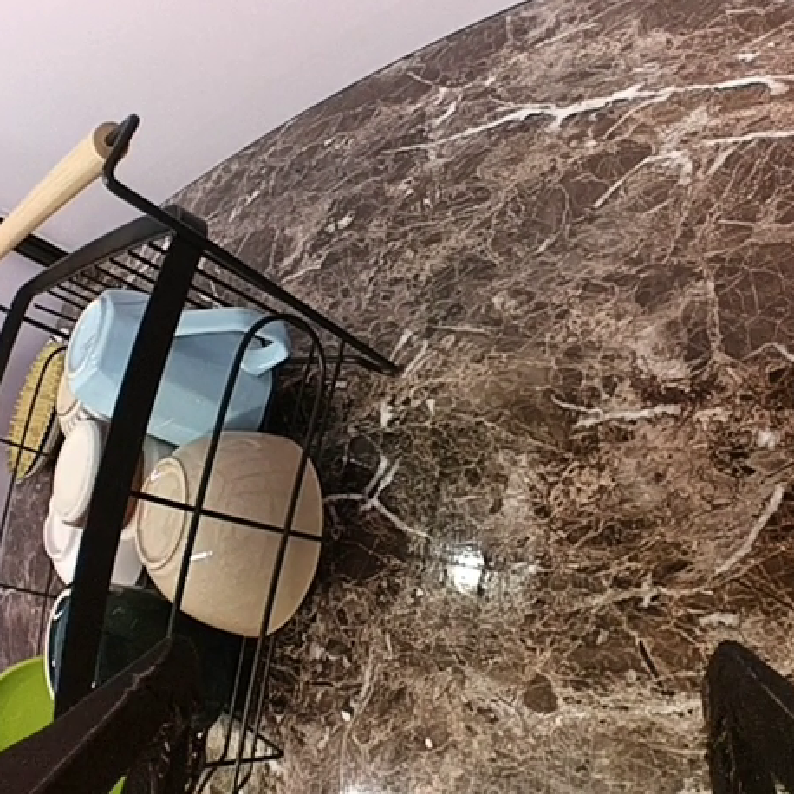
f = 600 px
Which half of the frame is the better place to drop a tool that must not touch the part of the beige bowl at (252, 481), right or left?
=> Right
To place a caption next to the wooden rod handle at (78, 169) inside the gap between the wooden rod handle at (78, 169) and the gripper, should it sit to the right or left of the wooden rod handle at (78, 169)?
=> Right
